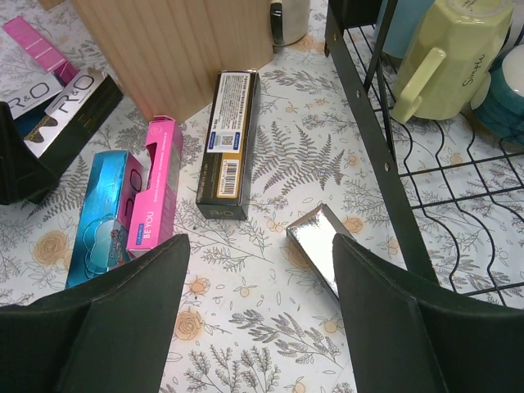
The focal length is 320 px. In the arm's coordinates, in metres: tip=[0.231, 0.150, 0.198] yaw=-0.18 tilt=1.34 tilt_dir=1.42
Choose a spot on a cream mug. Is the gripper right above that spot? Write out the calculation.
Cream mug: pixel (455, 45)
Spot straight below the gripper: (279, 304)
Gap right in the image: about 0.167 m
Gap up in the image: about 0.202 m
Image right, in the arm's axes = (cos(yaw), sin(yaw)) = (cos(-0.18), sin(-0.18)) = (0.984, -0.179)
Image up, in the arm's axes = (-sin(yaw), cos(yaw)) = (0.179, 0.984)
Move = gap right * image right + gap up * image up = 0.167 * (0.984, -0.179) + 0.202 * (0.179, 0.984) = (0.200, 0.169) m
New position = tip + move = (0.231, 0.150) + (0.200, 0.169) = (0.431, 0.319) m
Length of the move = sqrt(0.200^2 + 0.169^2) = 0.262 m
Lined up (within 0.02 m)? 0.262 >= 0.02, so no
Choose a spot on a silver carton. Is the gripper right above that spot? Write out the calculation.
Silver carton: pixel (313, 231)
Spot straight below the gripper: (279, 304)
Gap right in the image: about 0.035 m
Gap up in the image: about 0.060 m
Image right, in the arm's axes = (cos(yaw), sin(yaw)) = (cos(-0.18), sin(-0.18)) = (0.984, -0.179)
Image up, in the arm's axes = (-sin(yaw), cos(yaw)) = (0.179, 0.984)
Move = gap right * image right + gap up * image up = 0.035 * (0.984, -0.179) + 0.060 * (0.179, 0.984) = (0.045, 0.053) m
New position = tip + move = (0.231, 0.150) + (0.045, 0.053) = (0.276, 0.203) m
Length of the move = sqrt(0.045^2 + 0.053^2) = 0.070 m
Lined up (within 0.02 m)? 0.070 >= 0.02, so no
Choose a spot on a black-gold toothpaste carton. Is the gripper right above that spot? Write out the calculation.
Black-gold toothpaste carton: pixel (224, 184)
Spot straight below the gripper: (279, 304)
Gap right in the image: about -0.053 m
Gap up in the image: about 0.113 m
Image right, in the arm's axes = (cos(yaw), sin(yaw)) = (cos(-0.18), sin(-0.18)) = (0.984, -0.179)
Image up, in the arm's axes = (-sin(yaw), cos(yaw)) = (0.179, 0.984)
Move = gap right * image right + gap up * image up = -0.053 * (0.984, -0.179) + 0.113 * (0.179, 0.984) = (-0.032, 0.121) m
New position = tip + move = (0.231, 0.150) + (-0.032, 0.121) = (0.199, 0.271) m
Length of the move = sqrt((-0.032)^2 + 0.121^2) = 0.125 m
Lined up (within 0.02 m)? 0.125 >= 0.02, so no
